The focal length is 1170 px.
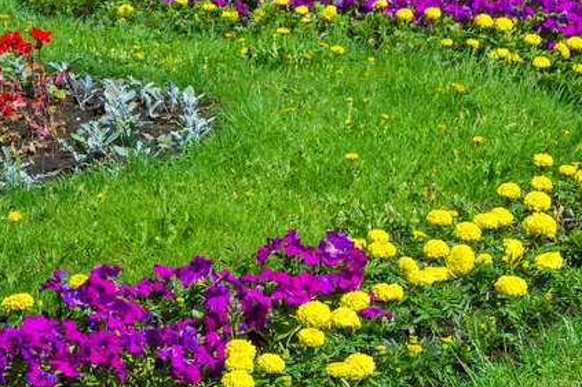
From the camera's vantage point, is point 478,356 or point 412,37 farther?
point 412,37

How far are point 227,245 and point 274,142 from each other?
1142 millimetres

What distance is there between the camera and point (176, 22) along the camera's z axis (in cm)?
818

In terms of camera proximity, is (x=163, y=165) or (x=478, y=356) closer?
(x=478, y=356)

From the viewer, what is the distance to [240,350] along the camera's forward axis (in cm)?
407

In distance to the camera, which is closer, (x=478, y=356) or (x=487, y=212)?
(x=478, y=356)

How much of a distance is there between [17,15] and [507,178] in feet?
13.4

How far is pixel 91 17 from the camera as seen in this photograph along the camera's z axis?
8.42 meters

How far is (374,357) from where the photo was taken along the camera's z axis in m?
4.38

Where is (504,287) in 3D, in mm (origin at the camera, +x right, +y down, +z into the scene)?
(845, 371, 4652)

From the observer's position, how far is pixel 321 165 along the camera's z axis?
6014 millimetres

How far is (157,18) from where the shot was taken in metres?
8.21

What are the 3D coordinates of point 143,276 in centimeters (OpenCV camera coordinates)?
(-63, 35, 504)

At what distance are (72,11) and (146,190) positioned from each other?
3.19 meters

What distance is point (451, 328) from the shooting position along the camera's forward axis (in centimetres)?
467

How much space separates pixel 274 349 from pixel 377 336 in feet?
1.32

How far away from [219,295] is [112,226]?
126 cm

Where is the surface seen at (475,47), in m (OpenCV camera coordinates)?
(1.18, -0.93, 7.47)

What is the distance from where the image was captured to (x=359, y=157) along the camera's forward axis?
20.1 ft

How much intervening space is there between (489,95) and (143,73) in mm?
2080

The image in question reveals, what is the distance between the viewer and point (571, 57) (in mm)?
7460

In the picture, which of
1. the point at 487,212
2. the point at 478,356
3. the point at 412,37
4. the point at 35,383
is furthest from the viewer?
the point at 412,37

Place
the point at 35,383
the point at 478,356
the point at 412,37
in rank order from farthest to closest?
1. the point at 412,37
2. the point at 478,356
3. the point at 35,383
